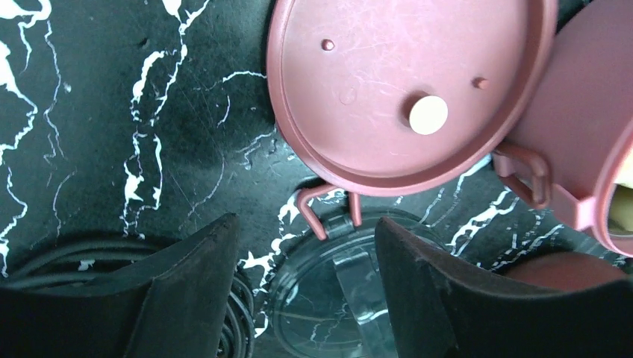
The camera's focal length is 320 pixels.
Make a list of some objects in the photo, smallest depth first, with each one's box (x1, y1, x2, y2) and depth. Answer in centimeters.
1. pink pot: [493, 0, 633, 256]; 16.0 cm
2. pink round tray: [267, 0, 558, 196]; 16.2 cm
3. white round pill: [409, 95, 448, 135]; 17.0 cm
4. black coiled cable: [0, 237, 255, 358]; 17.5 cm

